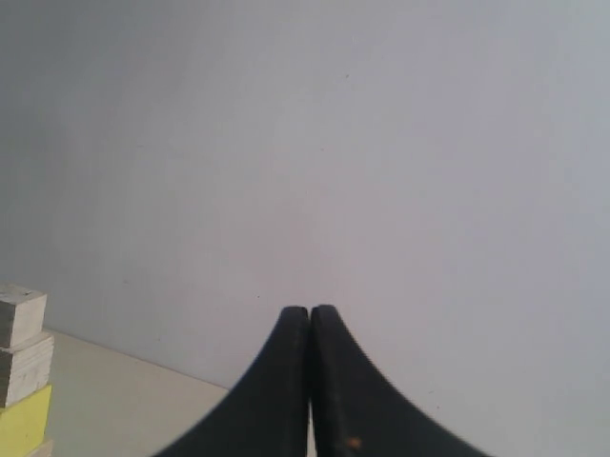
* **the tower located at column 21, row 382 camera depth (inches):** 16.1
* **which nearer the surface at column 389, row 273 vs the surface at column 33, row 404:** surface at column 33, row 404
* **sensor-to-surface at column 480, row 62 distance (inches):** 26.0
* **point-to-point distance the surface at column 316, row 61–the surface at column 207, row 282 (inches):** 15.6
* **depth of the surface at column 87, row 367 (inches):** 29.9
